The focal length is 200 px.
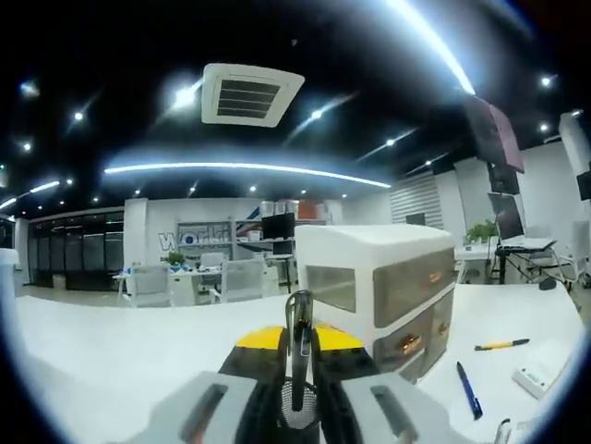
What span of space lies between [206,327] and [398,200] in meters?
5.403

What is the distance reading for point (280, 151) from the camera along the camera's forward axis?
3312 mm

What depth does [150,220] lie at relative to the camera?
13.026 feet

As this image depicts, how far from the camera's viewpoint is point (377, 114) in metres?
2.343

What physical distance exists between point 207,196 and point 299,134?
318.5 cm

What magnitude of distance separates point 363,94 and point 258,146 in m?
1.937

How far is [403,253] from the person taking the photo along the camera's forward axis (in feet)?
0.569

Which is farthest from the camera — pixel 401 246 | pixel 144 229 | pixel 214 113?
pixel 144 229

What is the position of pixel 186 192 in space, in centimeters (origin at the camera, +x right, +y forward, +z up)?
(-293.2, 435.4, 109.8)

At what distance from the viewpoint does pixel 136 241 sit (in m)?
3.505

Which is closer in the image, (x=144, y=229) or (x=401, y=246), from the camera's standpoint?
(x=401, y=246)

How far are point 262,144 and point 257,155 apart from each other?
0.365m

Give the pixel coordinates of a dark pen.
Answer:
(297, 347)

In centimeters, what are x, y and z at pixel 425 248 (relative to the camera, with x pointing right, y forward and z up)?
(14.8, 19.5, -1.5)

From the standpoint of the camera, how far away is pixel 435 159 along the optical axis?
11.699ft

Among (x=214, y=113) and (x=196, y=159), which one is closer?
(x=214, y=113)

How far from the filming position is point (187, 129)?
220.8cm

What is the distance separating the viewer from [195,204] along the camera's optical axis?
4628 millimetres
